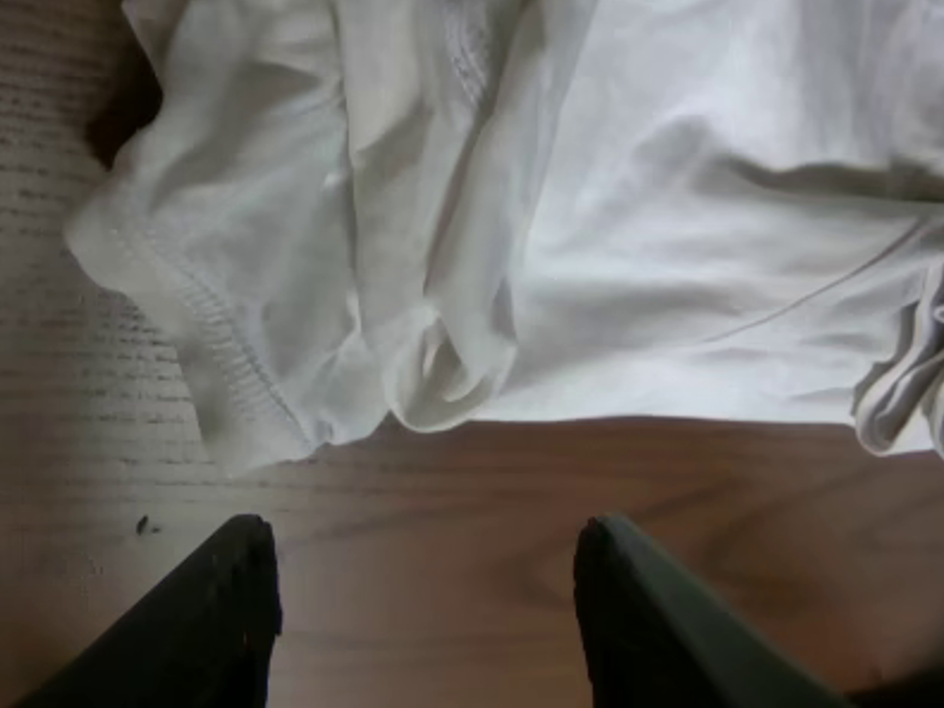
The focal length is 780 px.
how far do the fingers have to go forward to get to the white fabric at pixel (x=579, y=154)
About 90 mm.
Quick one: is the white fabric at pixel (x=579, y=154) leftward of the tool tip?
No
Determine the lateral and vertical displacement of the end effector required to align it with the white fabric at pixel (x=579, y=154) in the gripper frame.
Right by 33 mm / up by 23 mm.
